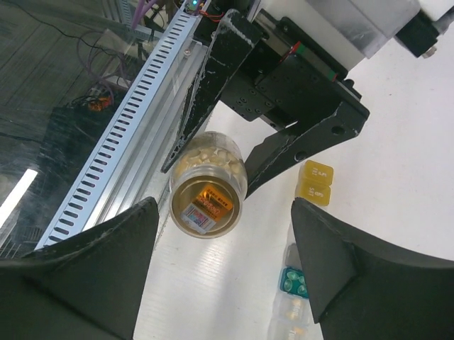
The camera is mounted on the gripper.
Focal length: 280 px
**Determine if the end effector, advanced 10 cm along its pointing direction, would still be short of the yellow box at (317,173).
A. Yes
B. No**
A

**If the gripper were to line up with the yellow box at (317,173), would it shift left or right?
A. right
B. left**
A

